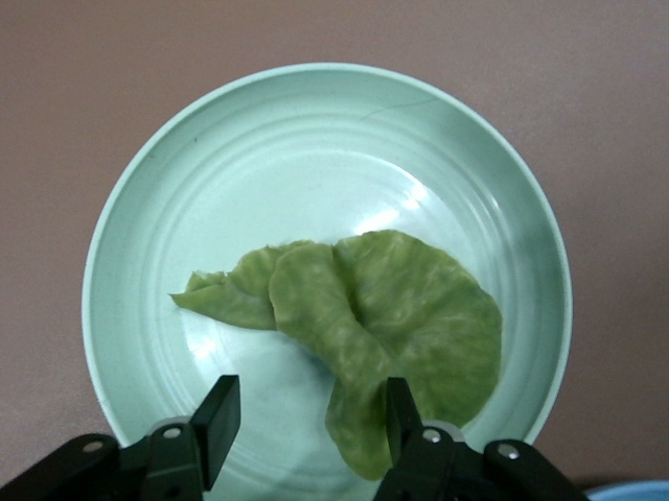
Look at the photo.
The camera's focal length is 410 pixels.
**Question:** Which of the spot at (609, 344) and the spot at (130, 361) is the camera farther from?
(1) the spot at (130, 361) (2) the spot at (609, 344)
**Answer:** 2

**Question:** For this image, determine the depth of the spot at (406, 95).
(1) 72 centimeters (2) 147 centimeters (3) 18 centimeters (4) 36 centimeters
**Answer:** 3

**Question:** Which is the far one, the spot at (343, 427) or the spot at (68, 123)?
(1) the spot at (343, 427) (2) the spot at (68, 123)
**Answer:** 2

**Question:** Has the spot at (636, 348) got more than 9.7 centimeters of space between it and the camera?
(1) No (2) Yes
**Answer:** 2

